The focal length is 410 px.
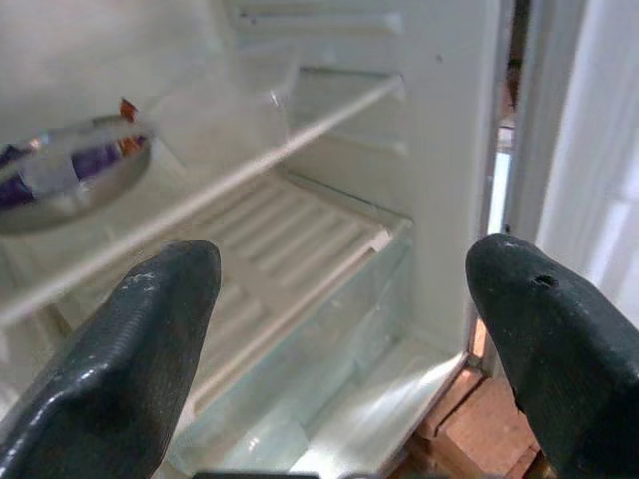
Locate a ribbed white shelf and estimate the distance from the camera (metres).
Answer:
(291,250), 0.466 metres

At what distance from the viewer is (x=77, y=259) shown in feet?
0.850

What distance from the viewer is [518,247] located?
0.089 meters

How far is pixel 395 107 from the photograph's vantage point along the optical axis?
41.6 centimetres

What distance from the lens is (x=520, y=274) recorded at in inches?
3.12

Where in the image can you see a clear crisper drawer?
(301, 400)

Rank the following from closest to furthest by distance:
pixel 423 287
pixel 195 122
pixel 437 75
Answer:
pixel 195 122, pixel 437 75, pixel 423 287

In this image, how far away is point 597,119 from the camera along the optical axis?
0.940ft

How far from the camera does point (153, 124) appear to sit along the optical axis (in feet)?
0.980

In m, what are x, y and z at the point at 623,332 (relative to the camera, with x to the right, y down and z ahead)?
(0.045, 0.014, 0.061)

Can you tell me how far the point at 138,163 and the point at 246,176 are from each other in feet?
0.272

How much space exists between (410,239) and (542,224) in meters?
0.163

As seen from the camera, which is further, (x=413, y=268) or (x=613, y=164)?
(x=413, y=268)

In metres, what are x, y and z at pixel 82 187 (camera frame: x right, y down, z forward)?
(-0.165, -0.036, 0.279)

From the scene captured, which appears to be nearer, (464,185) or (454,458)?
(464,185)

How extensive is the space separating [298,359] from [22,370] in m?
0.251

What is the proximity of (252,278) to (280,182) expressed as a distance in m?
0.188

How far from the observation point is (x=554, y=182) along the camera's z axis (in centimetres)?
34.8

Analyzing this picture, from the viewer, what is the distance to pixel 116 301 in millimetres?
67
